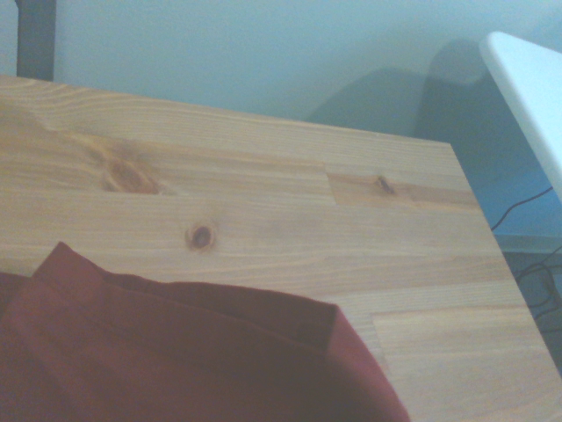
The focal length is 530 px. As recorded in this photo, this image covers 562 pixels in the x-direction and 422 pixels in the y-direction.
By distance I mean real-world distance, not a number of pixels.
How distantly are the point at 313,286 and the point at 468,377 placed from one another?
5.57 inches

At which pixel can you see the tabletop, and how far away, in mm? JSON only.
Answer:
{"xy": [263, 202], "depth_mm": 403}

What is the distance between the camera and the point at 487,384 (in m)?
0.414

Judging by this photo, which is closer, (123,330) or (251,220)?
(123,330)

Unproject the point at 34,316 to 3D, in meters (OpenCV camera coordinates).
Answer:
(-0.125, 0.051, 0.275)

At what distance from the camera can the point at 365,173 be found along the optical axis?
0.481 m

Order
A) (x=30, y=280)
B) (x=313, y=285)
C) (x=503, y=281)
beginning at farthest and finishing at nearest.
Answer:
(x=503, y=281)
(x=313, y=285)
(x=30, y=280)

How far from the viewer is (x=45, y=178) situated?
32.9cm

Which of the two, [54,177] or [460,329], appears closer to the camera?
[54,177]

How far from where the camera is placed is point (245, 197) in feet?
1.305

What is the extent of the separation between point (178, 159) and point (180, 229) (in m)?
0.059

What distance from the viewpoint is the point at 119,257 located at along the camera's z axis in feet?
1.063

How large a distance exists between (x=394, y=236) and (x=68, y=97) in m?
0.277

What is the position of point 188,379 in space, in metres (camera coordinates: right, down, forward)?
(-0.046, 0.083, 0.274)

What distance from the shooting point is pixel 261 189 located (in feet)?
1.342

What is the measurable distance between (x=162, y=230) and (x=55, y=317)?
0.090m

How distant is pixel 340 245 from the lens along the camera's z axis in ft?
1.370

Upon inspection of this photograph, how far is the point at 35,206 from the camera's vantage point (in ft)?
1.037

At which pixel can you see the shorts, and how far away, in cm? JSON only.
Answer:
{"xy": [176, 352], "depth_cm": 28.0}
